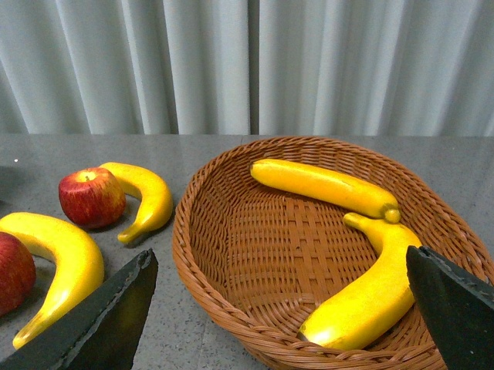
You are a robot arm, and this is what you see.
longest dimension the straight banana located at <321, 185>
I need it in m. Approximately 0.178 m
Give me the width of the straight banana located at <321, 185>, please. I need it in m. Approximately 0.039 m
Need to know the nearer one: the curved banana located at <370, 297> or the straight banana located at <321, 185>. The curved banana
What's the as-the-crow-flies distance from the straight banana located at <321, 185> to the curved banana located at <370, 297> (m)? Approximately 0.176 m
